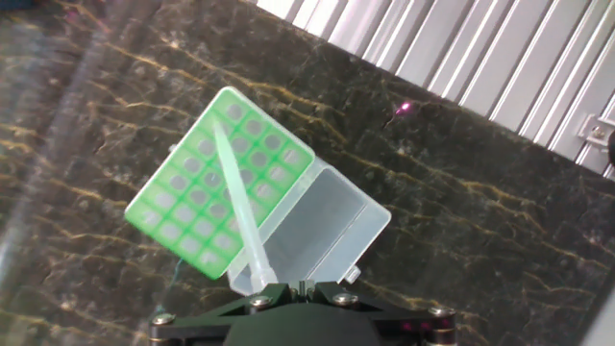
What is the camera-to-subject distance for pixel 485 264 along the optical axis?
1.641 ft

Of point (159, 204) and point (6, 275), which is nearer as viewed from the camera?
point (159, 204)

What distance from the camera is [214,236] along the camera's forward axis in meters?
0.332

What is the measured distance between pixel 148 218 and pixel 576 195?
46.2 centimetres

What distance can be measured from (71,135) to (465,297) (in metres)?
0.458

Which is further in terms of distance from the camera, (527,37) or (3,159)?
(527,37)

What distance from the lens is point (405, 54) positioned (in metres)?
0.459

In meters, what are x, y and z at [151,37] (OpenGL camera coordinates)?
(-0.156, 0.129, -0.428)

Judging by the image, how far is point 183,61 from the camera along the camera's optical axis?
17.10 inches

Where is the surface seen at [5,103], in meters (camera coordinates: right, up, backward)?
(-0.295, 0.063, -0.421)

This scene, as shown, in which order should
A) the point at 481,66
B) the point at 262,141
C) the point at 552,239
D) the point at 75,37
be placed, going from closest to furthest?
the point at 262,141 → the point at 75,37 → the point at 481,66 → the point at 552,239

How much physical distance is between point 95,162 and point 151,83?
9.8 cm

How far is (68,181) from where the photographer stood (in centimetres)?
43.8

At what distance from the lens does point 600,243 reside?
0.514m

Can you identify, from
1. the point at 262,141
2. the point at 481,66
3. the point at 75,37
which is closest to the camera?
the point at 262,141

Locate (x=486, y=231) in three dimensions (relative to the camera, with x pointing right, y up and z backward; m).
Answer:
(0.200, -0.071, -0.495)

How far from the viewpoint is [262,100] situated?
17.62 inches

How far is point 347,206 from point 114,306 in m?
0.267

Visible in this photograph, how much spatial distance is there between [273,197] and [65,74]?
25.6 cm

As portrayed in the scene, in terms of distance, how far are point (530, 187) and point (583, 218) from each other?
7.8 cm

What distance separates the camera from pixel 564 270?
0.513m

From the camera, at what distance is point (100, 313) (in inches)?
18.06

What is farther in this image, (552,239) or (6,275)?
(552,239)
